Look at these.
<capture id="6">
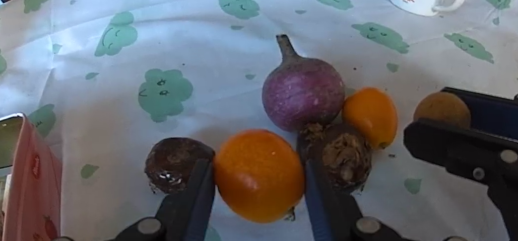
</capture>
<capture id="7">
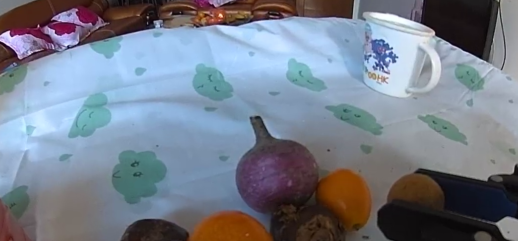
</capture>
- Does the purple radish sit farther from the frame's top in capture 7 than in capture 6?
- Yes
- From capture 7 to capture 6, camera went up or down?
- Down
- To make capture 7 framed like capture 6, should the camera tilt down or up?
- Down
